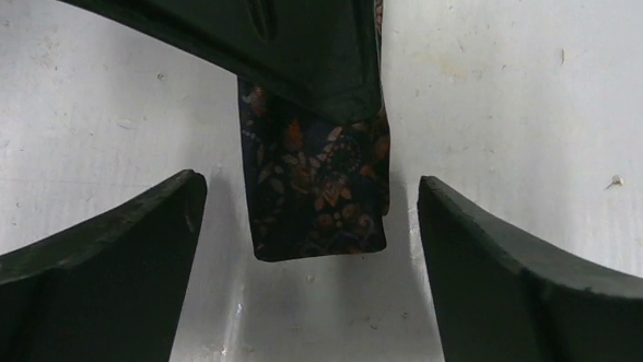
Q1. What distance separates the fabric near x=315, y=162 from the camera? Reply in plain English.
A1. Measured from the camera, the fabric is 14 cm away.

